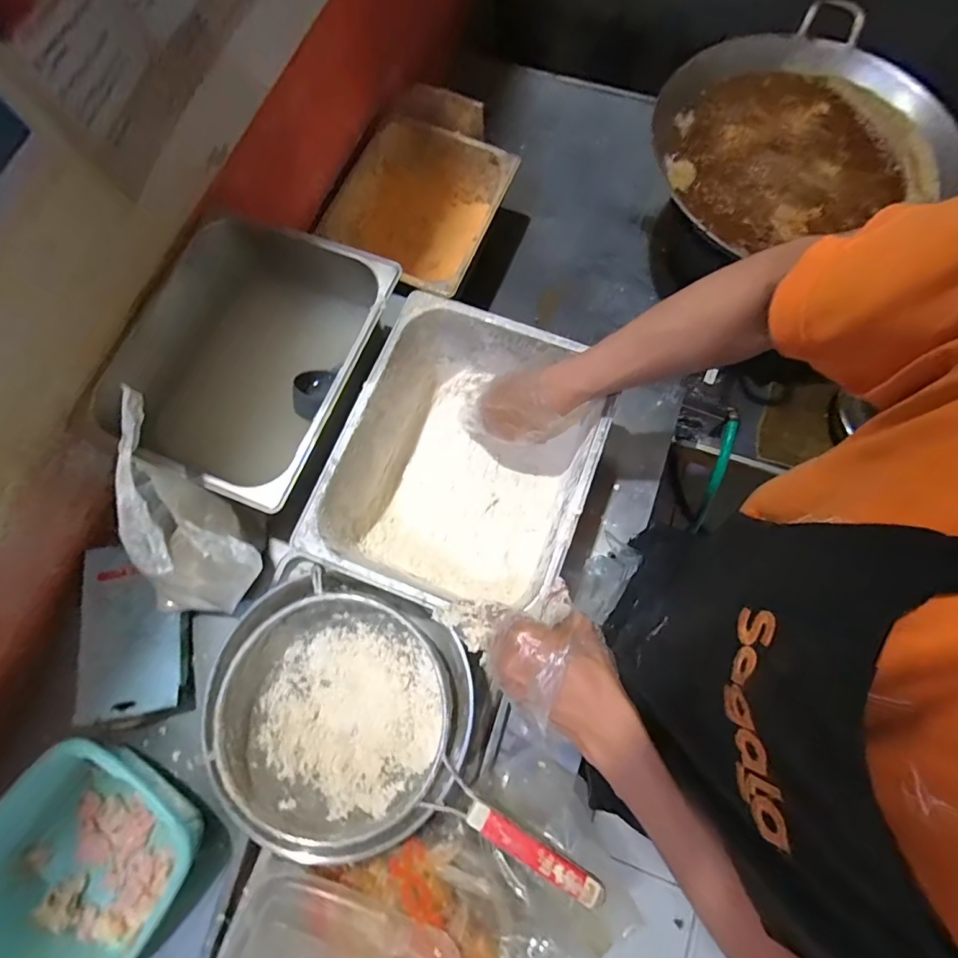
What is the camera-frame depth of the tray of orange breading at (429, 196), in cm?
89.6
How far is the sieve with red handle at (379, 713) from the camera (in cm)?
49.1
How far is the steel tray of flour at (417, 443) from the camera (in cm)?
57.6
